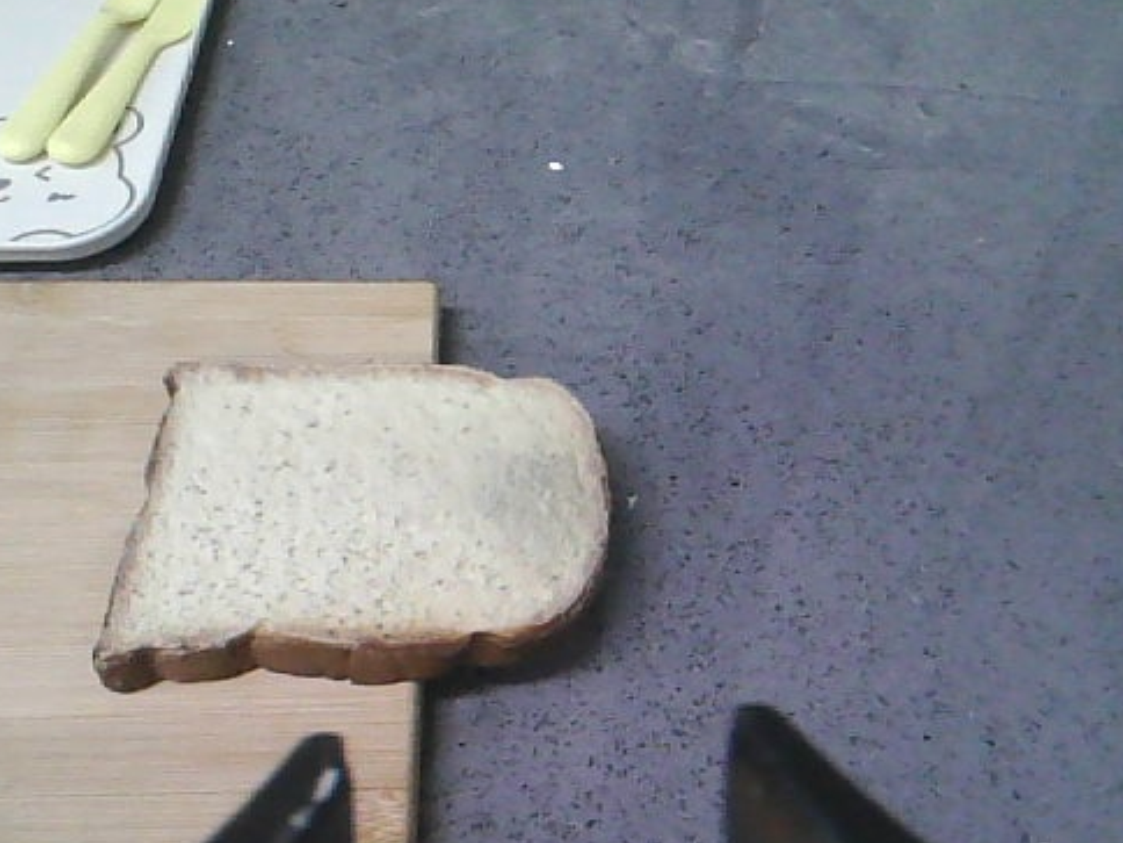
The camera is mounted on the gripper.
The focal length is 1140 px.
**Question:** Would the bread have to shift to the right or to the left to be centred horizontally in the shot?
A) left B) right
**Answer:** B)

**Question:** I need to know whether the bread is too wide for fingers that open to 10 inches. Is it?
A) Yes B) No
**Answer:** B)

